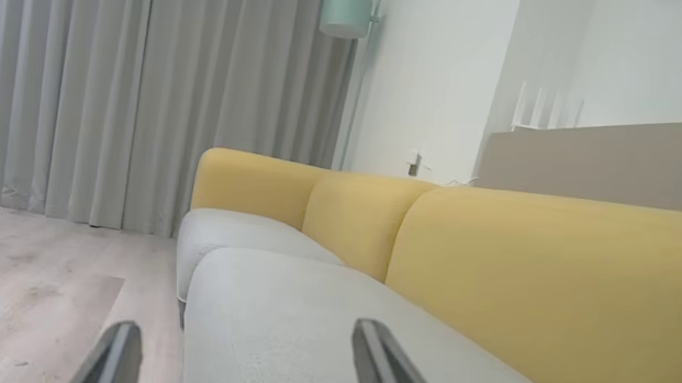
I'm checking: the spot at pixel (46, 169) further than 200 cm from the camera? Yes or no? yes
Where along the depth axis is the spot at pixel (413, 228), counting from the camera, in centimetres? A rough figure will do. It's 168 cm away.
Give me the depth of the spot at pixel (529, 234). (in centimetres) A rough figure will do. The spot at pixel (529, 234) sits about 117 cm away.
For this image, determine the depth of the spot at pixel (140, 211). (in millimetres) The camera is 3532 mm from the spot at pixel (140, 211).
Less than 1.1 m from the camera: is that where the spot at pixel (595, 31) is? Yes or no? no
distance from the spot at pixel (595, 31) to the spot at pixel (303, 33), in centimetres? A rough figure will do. The distance is about 209 cm.
